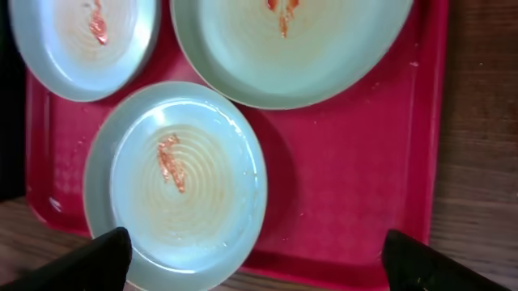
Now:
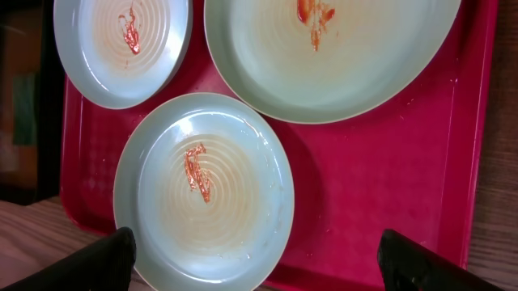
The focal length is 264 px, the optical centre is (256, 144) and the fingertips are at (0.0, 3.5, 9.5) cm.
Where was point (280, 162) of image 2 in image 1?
[253, 150]
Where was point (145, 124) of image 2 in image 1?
[114, 117]
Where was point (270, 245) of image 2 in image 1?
[245, 231]
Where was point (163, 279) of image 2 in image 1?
[139, 271]
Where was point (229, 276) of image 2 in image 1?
[204, 265]
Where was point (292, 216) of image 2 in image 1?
[265, 202]
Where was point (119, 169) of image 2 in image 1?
[89, 163]
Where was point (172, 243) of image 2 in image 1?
[147, 235]
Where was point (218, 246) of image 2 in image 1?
[194, 236]
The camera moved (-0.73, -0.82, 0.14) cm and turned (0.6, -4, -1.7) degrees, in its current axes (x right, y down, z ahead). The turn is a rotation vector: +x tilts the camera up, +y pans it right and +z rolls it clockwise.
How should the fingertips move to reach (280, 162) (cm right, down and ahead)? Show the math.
Match in image 1: (253, 150)
Lens distortion: small
Corrected for the turn = (253, 150) rotated by (-0.6, 4, 1.7) degrees = (271, 153)
Parallax in x = 271 - 280 = -9 px, too small to triangulate
Depth: about 21.6 cm
Right of the camera = (x - centre x) * depth / focal length = (280 - 256) * 21.6 / 264 = 2.0 cm
Down from the camera = (y - centre y) * depth / focal length = (162 - 144) * 21.6 / 264 = 1.5 cm
Offset = (right, down, depth) - fingertips = (2.0, 1.5, 21.6) - (0.0, 3.5, 9.5) = (2.0, -2.0, 12.1) cm
Would closing now pinch that exact spot? no
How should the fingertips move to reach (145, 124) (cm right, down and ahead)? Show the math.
Match in image 1: (114, 117)
Lens distortion: small
Corrected for the turn = (114, 117) rotated by (-0.6, 4, 1.7) degrees = (138, 117)
Parallax in x = 138 - 145 = -7 px, too small to triangulate
Depth: about 25.5 cm
Right of the camera = (x - centre x) * depth / focal length = (145 - 256) * 25.5 / 264 = -10.7 cm
Down from the camera = (y - centre y) * depth / focal length = (124 - 144) * 25.5 / 264 = -1.9 cm
Offset = (right, down, depth) - fingertips = (-10.7, -1.9, 25.5) - (0.0, 3.5, 9.5) = (-10.7, -5.4, 16.0) cm
Would closing now pinch that exact spot? no
